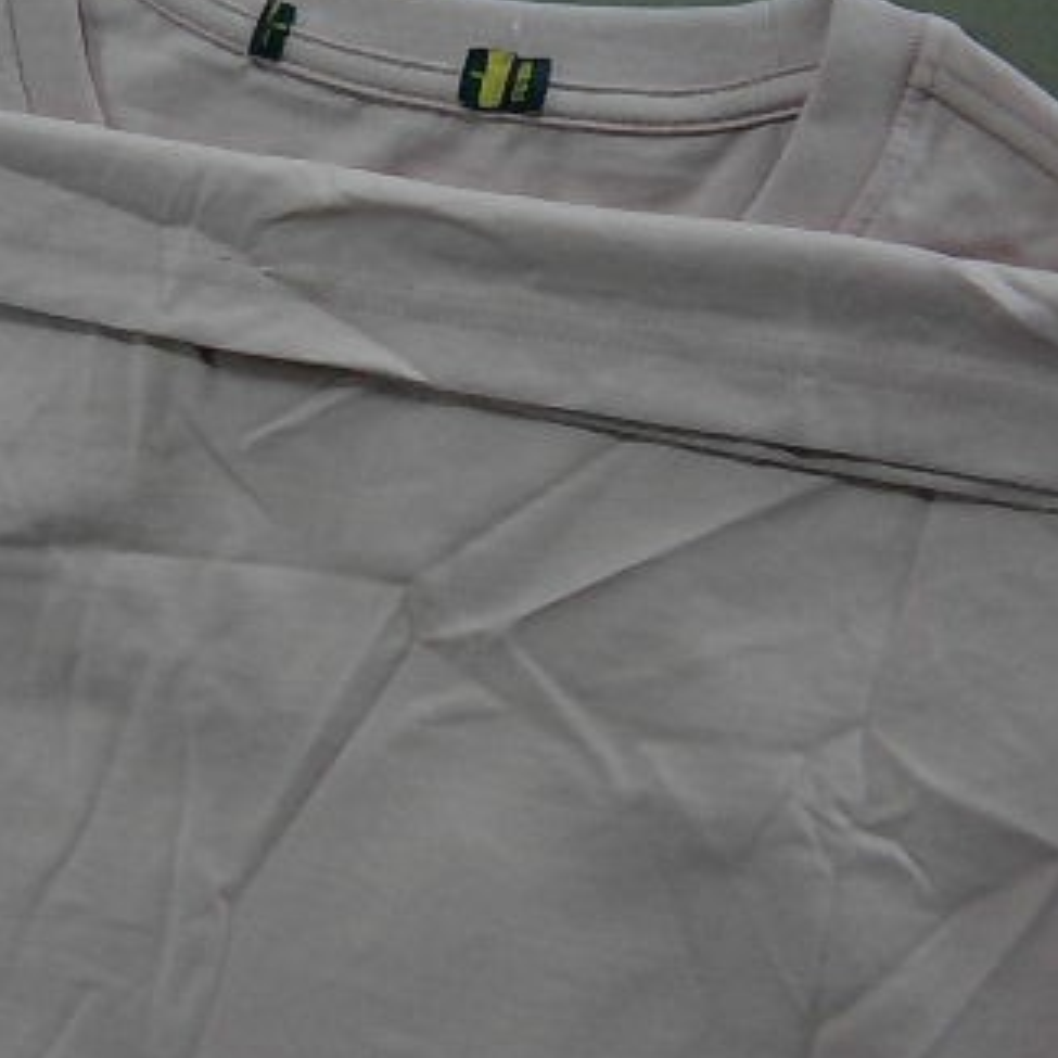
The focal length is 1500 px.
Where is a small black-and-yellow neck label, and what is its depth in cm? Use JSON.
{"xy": [499, 79], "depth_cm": 30.2}
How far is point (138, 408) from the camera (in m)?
0.319
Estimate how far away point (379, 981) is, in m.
0.302
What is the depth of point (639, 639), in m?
0.291
